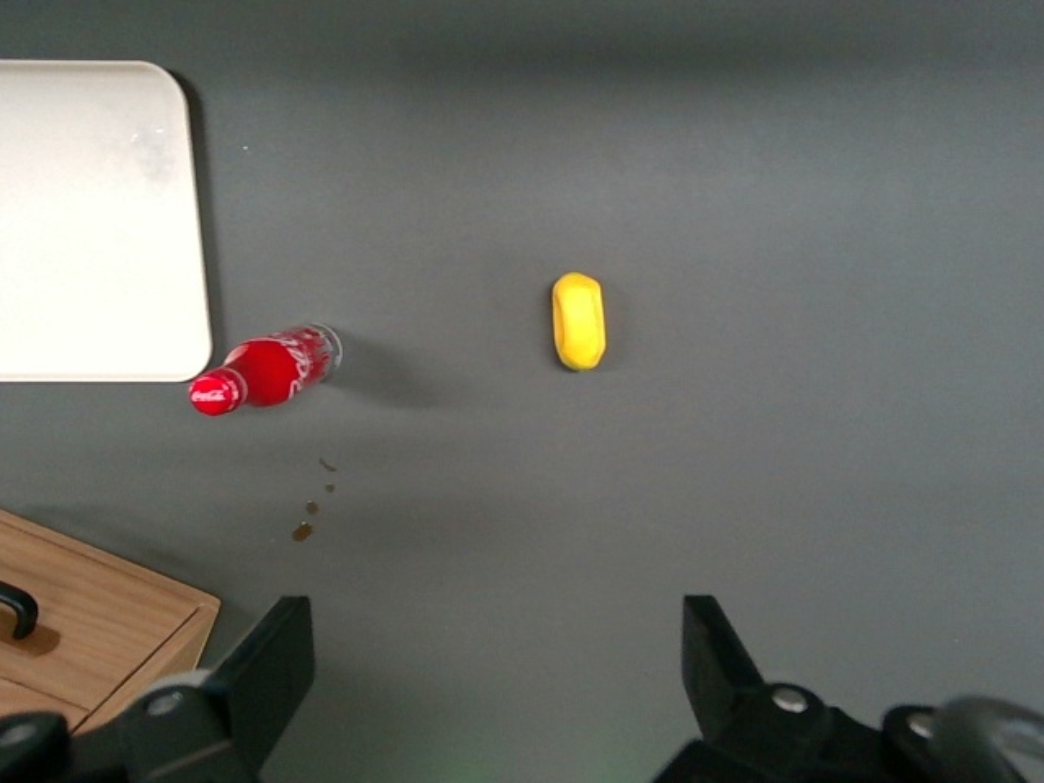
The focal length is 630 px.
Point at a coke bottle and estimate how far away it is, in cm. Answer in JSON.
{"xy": [263, 372], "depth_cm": 43.4}
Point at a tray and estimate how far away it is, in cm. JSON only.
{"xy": [90, 222], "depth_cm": 54.6}
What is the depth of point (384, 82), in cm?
52.5
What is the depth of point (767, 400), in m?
0.583
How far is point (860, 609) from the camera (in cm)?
62.8
